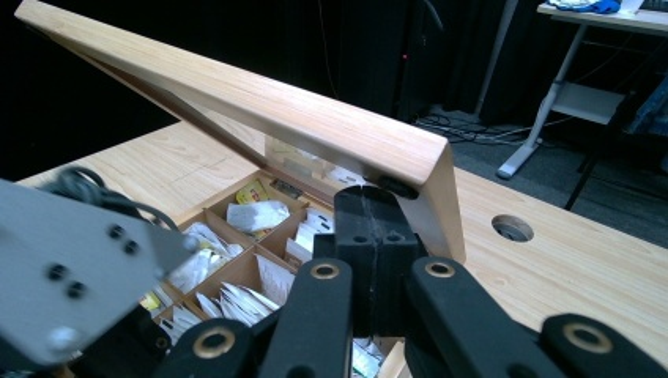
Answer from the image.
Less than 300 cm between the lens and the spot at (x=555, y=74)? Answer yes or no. yes
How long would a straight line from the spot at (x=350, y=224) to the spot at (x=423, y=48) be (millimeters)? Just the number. 1910
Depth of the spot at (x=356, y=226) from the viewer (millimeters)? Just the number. 85
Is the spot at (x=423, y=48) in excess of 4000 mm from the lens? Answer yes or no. no
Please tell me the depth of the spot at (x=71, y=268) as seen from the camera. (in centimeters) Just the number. 10
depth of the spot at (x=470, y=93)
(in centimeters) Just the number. 224
